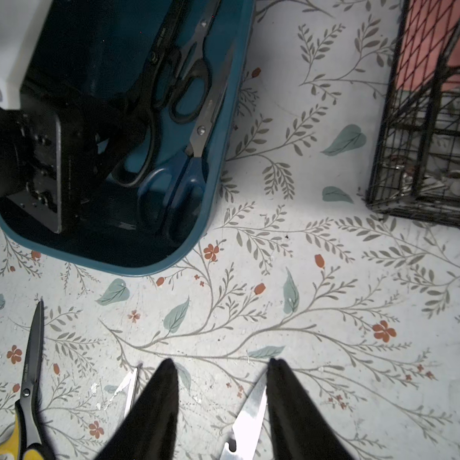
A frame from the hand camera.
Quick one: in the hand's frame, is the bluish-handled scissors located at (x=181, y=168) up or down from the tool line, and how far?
Up 1.3 inches.
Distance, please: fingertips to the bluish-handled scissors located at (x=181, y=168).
6.2 inches.
